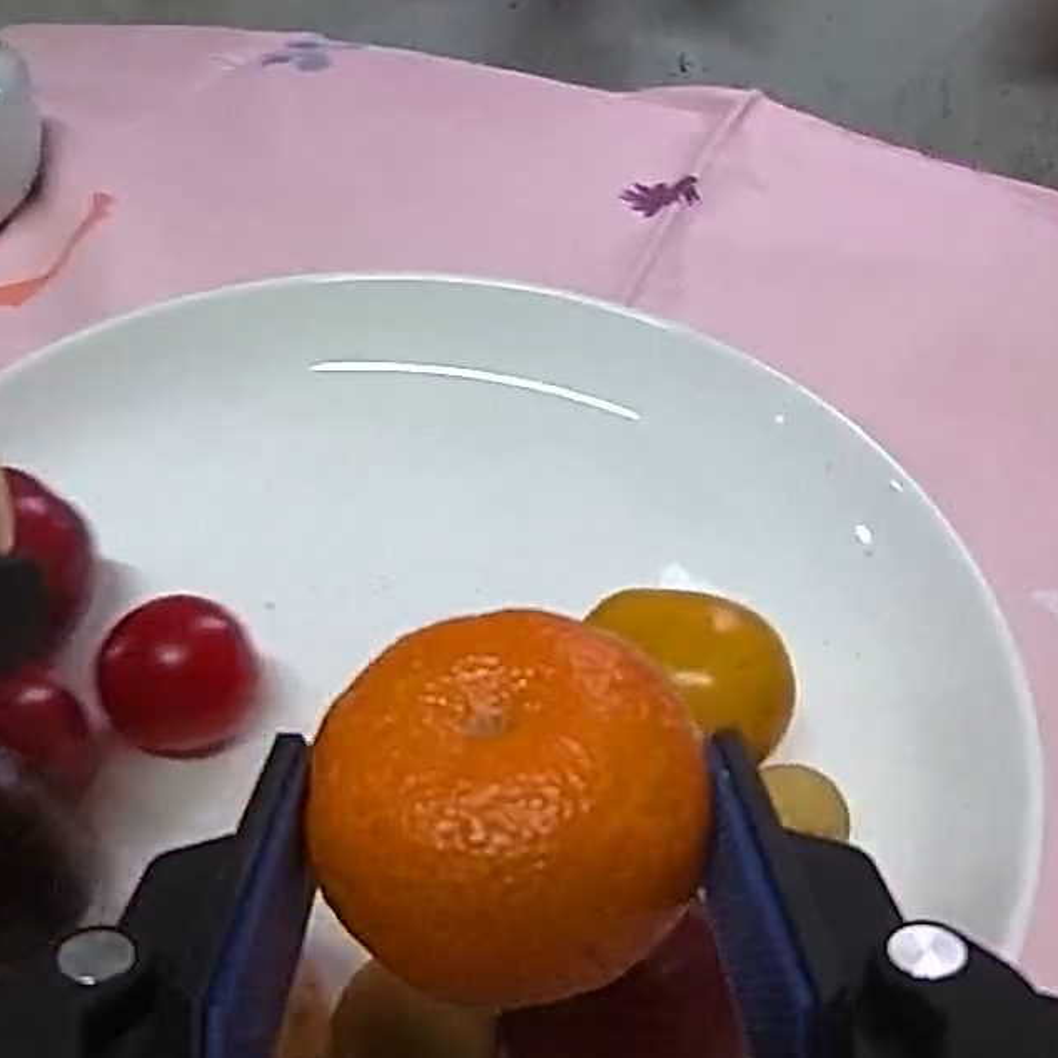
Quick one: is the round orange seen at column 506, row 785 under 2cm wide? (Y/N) N
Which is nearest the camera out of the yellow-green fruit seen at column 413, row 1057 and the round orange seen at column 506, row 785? the round orange
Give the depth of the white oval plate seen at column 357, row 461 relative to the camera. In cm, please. roughly 26.0cm
